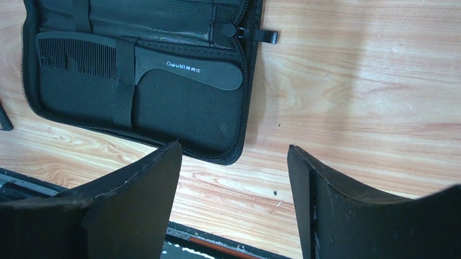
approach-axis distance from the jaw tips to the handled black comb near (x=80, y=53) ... 104mm
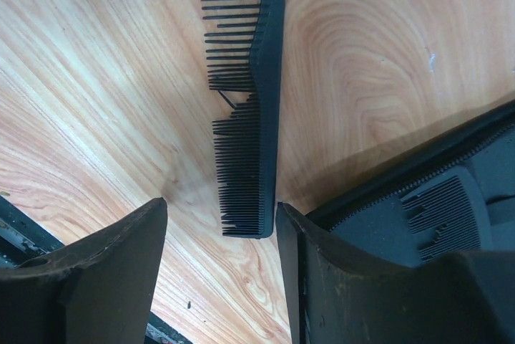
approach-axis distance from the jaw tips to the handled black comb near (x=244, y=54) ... 24mm
